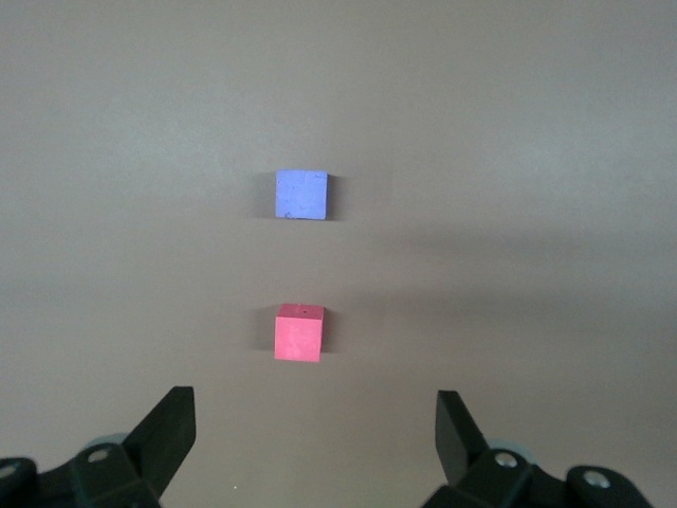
Tell me how wide the pinkish-red cube located at x=298, y=333 is. No need to be exact. -> approximately 62 mm
The pinkish-red cube located at x=298, y=333 is how far from the camera? No need to be exact. -> approximately 536 mm
How far from the purple cube located at x=302, y=195 is the pinkish-red cube located at x=298, y=333? No need to be exact. -> approximately 179 mm
What is the depth value of the purple cube located at x=302, y=195? No need to be exact. -> approximately 507 mm
